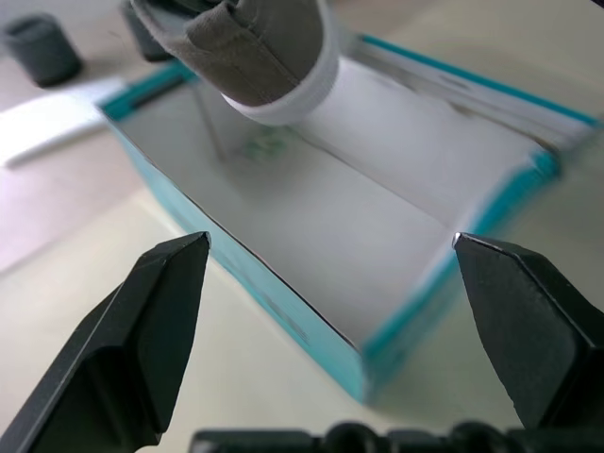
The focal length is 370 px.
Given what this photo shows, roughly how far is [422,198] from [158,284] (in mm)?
224

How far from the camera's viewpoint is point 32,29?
16.22 inches

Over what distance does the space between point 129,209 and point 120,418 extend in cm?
25.3

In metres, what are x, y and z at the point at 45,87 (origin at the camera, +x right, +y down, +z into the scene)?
(-0.296, -0.161, 0.425)

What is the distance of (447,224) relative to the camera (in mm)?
254

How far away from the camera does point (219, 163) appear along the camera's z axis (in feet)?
1.043

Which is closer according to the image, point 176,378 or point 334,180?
point 176,378

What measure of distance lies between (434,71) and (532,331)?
17.5 cm

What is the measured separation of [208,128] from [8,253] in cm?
17.8

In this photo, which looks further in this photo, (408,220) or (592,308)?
(408,220)

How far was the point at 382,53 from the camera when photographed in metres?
0.225

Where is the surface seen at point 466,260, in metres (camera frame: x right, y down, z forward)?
(0.044, 0.009, 0.099)

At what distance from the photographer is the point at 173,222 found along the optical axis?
274 mm

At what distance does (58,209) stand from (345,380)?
268 millimetres

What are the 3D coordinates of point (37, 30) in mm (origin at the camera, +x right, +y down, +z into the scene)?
(-297, -220, 412)

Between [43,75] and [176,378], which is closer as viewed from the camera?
[176,378]

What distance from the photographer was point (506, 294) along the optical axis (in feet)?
0.260

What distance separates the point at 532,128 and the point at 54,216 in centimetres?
33.7

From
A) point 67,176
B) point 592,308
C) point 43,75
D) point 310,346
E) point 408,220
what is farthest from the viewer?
point 43,75

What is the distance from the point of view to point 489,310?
0.086 metres

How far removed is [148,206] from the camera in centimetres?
28.8

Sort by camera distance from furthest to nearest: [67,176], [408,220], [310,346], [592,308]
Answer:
[67,176] > [408,220] > [310,346] > [592,308]

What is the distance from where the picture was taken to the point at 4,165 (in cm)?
34.0
